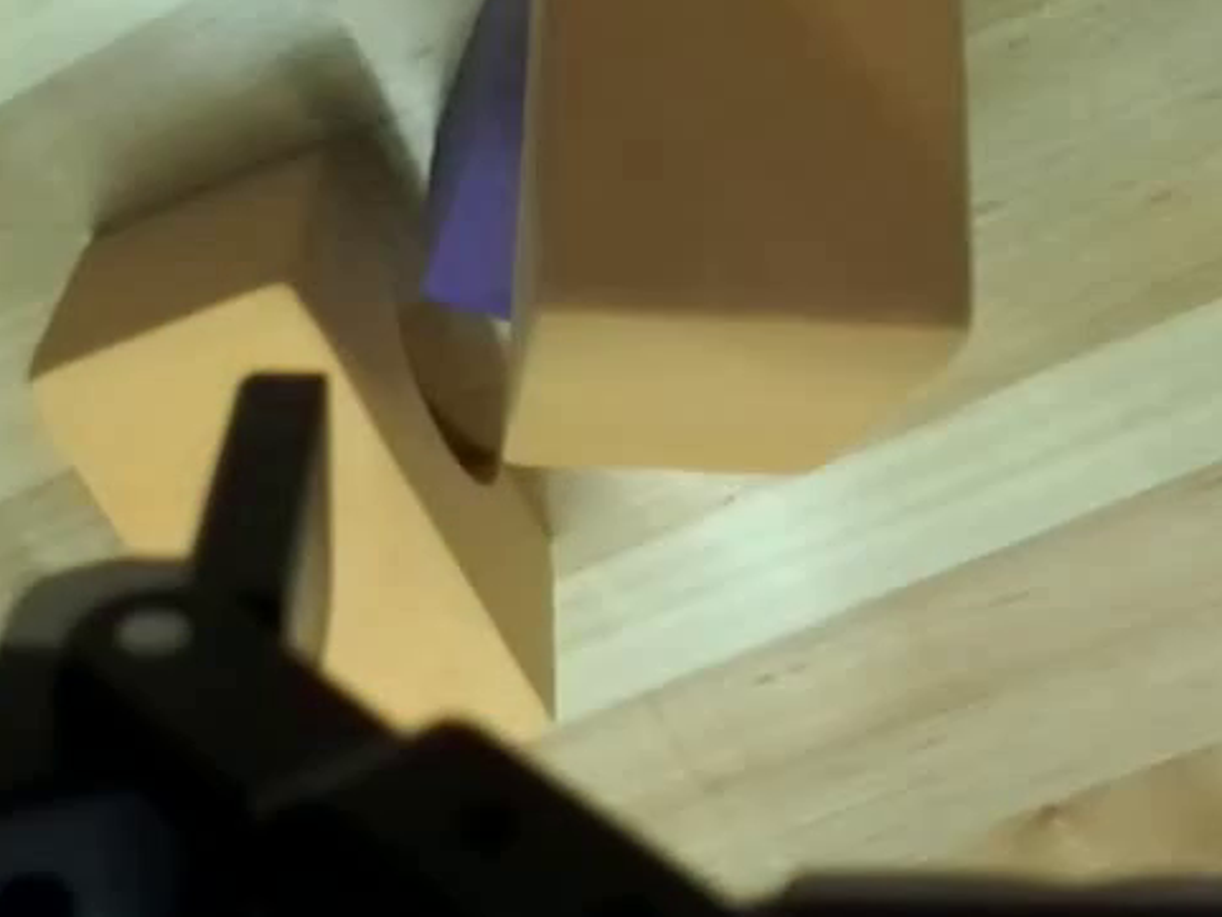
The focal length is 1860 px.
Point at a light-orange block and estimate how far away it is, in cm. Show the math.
Pixel: (743, 262)
Edges: (535, 23), (961, 48)
Apparent span = √((961 − 535)² + (48 − 23)²) = 427 px
True span ≈ 3.8 cm
Depth = focal length × true span ÷ apparent span = 1860 × 3.8 ÷ 427 = 16.6 cm
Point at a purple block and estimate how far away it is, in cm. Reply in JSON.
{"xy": [471, 207], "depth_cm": 21.2}
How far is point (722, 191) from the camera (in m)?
0.160
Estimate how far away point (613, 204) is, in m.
0.159
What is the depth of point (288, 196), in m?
0.237
